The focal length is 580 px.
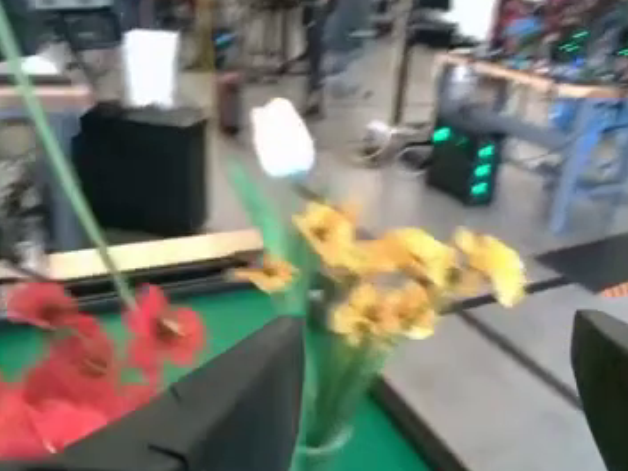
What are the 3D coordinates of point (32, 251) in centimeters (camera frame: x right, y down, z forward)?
(-35.9, 2.1, 78.3)

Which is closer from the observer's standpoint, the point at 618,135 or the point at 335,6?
the point at 618,135

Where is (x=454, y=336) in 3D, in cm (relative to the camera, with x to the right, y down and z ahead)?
(53.7, 38.5, 214.4)

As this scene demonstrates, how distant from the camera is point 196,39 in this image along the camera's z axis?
5106mm

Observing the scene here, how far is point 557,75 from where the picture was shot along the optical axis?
3.033 metres

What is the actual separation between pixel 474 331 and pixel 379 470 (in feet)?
5.851

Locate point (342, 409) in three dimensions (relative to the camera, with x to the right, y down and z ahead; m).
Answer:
(0.017, 0.101, 0.334)

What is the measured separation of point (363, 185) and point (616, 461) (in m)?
3.487

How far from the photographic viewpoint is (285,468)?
9.3cm

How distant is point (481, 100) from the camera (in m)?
3.563

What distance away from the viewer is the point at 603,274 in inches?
105.15

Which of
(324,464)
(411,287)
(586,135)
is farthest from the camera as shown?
(586,135)

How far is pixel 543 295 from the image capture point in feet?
8.098

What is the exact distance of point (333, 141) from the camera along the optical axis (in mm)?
4354

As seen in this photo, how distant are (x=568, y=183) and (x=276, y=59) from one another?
10.348 ft

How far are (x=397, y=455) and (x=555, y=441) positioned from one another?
1375 mm

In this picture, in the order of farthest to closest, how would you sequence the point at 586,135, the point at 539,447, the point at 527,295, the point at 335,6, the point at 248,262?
the point at 335,6, the point at 586,135, the point at 527,295, the point at 539,447, the point at 248,262

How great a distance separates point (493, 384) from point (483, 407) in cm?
13.3

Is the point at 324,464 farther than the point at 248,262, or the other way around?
the point at 248,262

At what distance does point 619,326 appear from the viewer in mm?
89

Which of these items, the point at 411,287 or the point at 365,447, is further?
the point at 365,447

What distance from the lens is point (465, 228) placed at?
3.089m

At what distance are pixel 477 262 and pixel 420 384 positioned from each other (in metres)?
1.682
